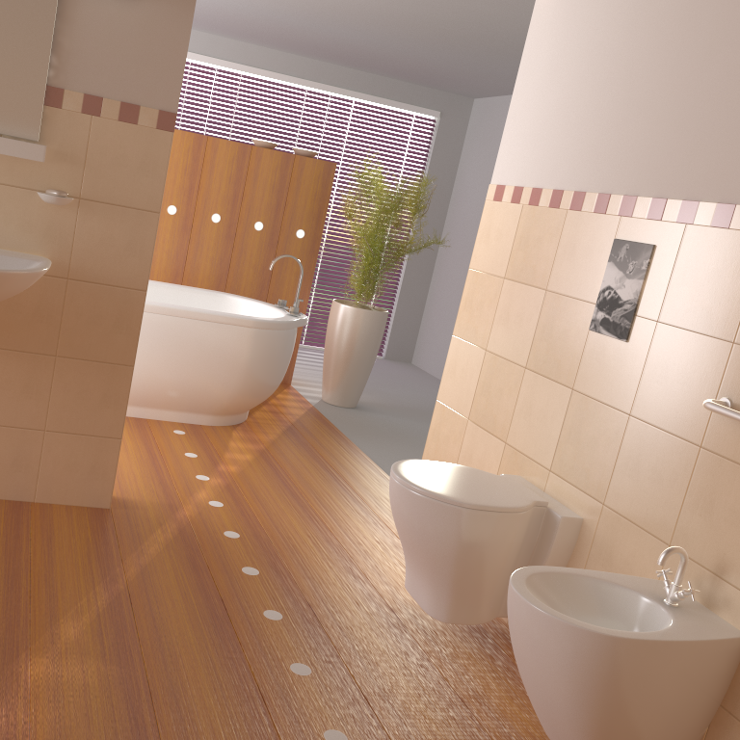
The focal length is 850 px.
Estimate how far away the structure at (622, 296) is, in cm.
246.8
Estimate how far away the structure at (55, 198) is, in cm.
272.9
